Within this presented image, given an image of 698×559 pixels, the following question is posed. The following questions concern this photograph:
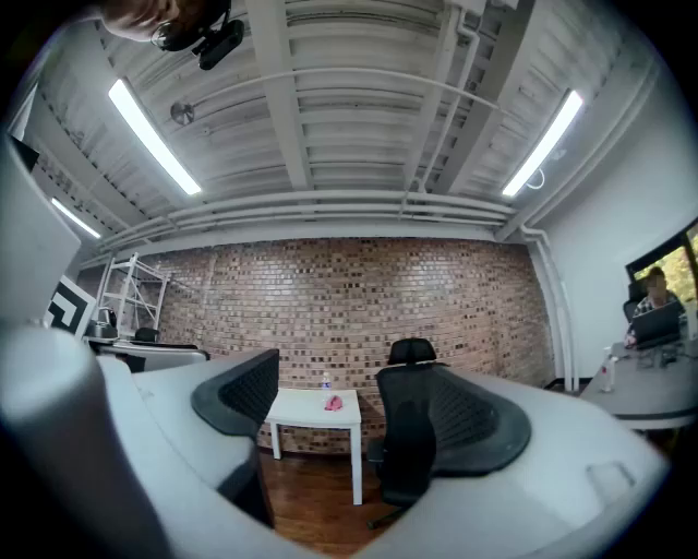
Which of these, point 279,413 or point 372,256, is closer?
point 279,413

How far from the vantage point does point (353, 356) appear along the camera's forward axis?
1352mm

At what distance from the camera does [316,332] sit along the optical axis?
1429mm

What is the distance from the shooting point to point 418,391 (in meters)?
0.82

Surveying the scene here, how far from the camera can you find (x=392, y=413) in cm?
80.8

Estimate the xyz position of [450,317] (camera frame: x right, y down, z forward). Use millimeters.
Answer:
(1008, 429, 1498)

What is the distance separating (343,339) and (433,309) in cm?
93.1

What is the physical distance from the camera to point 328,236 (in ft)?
6.09

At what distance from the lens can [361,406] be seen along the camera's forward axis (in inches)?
46.20

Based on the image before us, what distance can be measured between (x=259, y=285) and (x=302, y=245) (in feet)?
2.15

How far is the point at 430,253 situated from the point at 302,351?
1683 mm

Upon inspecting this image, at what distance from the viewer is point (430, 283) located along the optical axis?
164.0 centimetres

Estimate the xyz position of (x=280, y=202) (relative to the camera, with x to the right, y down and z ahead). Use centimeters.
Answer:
(-84.6, -86.5, 178.7)

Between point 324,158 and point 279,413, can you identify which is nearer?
point 279,413

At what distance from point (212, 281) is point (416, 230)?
2546 mm

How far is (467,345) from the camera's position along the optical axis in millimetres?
1384

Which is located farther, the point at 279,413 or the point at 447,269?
the point at 447,269

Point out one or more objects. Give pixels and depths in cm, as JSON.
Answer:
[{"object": "white table", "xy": [316, 411], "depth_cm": 93.7}]
